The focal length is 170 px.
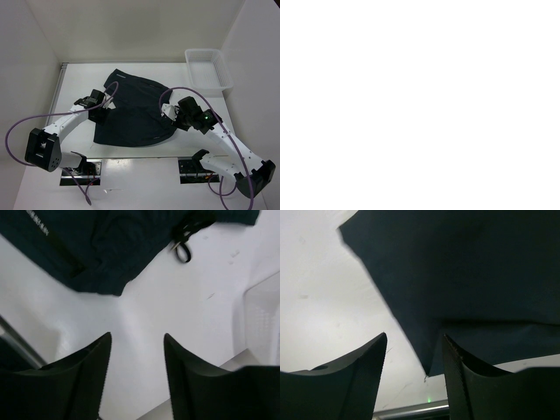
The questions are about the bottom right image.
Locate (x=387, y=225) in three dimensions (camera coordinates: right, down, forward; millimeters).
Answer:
(-31, -85, 160)

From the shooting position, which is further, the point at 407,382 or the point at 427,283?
the point at 407,382

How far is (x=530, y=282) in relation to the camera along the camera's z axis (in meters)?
0.173

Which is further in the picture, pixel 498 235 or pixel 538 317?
pixel 538 317

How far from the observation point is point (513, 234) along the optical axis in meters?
0.153

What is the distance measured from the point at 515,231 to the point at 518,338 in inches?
4.79

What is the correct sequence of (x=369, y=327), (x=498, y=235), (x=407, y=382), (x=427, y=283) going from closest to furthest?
(x=498, y=235), (x=427, y=283), (x=369, y=327), (x=407, y=382)

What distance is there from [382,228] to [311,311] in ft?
0.464

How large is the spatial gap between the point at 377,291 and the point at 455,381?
0.142 meters

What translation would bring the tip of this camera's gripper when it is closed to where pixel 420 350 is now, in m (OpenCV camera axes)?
(0.007, 0.030, 0.085)

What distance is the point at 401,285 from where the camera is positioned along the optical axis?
18.8 centimetres

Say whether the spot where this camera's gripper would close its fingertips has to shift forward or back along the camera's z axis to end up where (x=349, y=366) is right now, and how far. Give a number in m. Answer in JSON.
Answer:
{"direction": "back", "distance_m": 0.071}

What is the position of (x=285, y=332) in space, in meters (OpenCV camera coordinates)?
(-0.192, 0.023, 0.242)

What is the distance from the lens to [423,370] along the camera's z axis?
0.254 m

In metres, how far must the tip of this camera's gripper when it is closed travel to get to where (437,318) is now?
0.064

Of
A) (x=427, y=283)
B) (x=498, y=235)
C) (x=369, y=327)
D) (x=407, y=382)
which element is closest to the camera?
(x=498, y=235)

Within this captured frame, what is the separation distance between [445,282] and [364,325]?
0.380 feet

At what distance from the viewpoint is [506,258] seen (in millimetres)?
164

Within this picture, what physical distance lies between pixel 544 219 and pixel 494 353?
0.152 meters

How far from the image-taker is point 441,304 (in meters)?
0.196

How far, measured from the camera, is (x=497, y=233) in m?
0.154

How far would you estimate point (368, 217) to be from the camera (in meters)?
0.158

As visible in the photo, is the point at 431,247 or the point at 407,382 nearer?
the point at 431,247

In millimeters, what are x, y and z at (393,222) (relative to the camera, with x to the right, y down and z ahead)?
(-24, -87, 157)

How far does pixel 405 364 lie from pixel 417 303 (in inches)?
3.98

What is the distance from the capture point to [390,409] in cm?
31.6

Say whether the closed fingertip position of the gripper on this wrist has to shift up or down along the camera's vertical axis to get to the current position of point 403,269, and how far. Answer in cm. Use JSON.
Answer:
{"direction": "up", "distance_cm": 6.6}
